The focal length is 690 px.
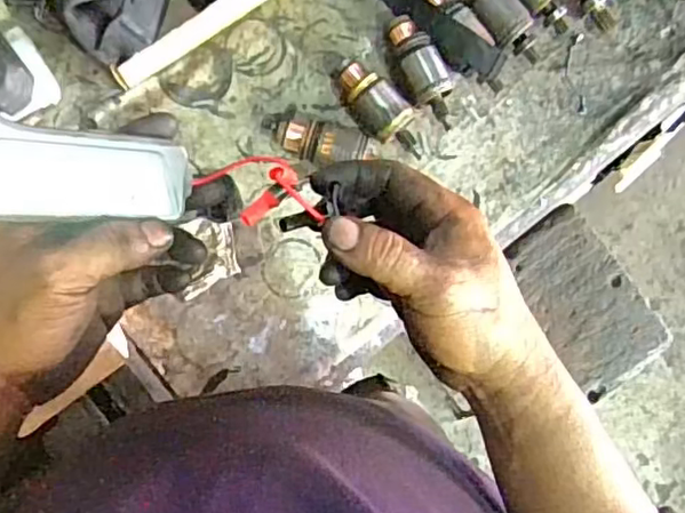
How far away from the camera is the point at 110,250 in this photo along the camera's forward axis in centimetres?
33.1

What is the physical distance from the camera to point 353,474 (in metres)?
0.29

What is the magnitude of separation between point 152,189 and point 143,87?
0.47 m

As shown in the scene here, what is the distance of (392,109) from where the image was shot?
782mm

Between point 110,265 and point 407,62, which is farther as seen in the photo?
point 407,62

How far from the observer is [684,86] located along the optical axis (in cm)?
88.3

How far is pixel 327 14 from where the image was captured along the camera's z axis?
0.83m

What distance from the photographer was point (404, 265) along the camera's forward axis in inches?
12.75

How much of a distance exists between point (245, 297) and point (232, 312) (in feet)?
0.07

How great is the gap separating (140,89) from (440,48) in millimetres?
345

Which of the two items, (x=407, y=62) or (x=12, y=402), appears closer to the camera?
(x=12, y=402)

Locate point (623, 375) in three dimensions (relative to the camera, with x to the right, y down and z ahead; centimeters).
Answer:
(37.4, 15.9, 90.5)

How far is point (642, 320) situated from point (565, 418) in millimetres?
636

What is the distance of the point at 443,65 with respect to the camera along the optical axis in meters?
0.80

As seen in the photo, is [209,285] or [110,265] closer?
[110,265]

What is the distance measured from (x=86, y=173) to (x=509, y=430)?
250 mm

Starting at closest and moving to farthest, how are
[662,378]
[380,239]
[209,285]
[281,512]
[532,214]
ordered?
[281,512]
[380,239]
[209,285]
[532,214]
[662,378]

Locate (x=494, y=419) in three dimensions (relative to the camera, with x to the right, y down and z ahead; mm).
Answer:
(81, 87, 361)

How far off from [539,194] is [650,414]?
0.79 meters

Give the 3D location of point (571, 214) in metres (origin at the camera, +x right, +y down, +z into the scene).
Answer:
(0.302, -0.055, 0.910)

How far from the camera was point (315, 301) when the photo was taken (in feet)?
2.62

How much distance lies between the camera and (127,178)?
35.6cm

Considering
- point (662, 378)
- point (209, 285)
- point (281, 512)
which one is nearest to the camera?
point (281, 512)
